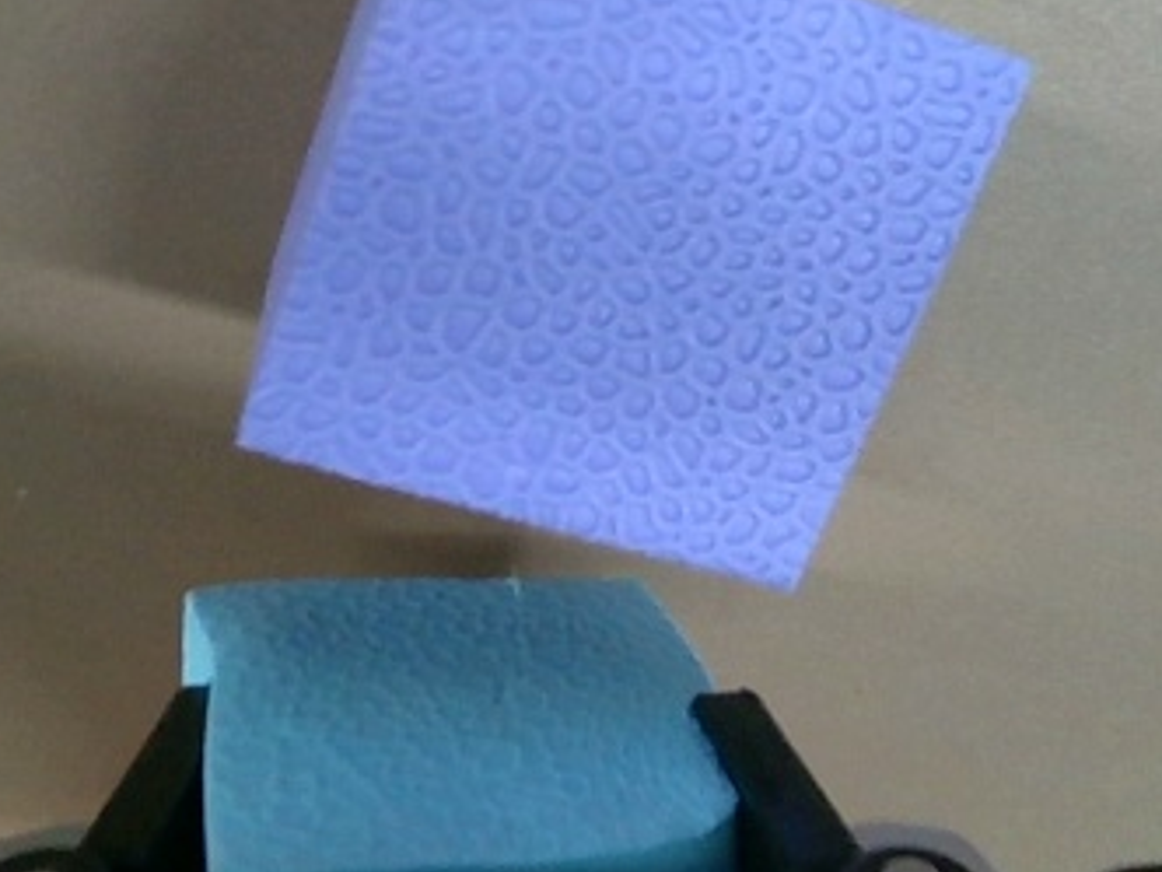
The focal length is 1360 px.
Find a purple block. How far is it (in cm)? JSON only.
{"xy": [631, 253], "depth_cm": 12.0}
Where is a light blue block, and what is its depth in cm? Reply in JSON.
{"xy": [456, 852], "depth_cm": 12.2}
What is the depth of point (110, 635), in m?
0.192
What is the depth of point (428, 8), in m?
0.111
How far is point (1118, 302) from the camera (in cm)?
19.9
